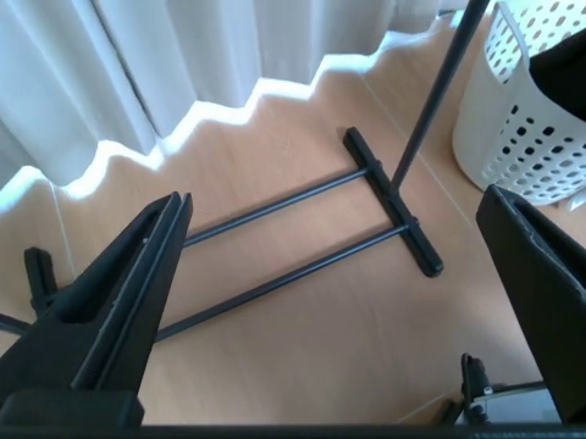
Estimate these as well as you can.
How far would I have to move to get from the spot at (277,359) to the spot at (64,92) in a straight line? I need it in cm. 66.3 centimeters.
How much distance separates the camera from the spot at (393,329)? I need it in cm. 79.2 centimeters.
the camera and the spot at (104,82) less than 50 centimeters apart? Yes or no? No.
What's the length of the vector from the spot at (536,60) to the spot at (393,329)? I need it in cm. 53.4 centimeters.
Which one is deeper in the image, the spot at (536,60) or the spot at (277,359)? The spot at (277,359).
How far back from the lens is the spot at (71,83)? I need it in cm. 77.8 centimeters.
Estimate the camera's range to the spot at (64,92). I need it in cm. 78.9 centimeters.
Estimate how far from the lens the spot at (287,273) is. I need it in cm. 83.8 centimeters.
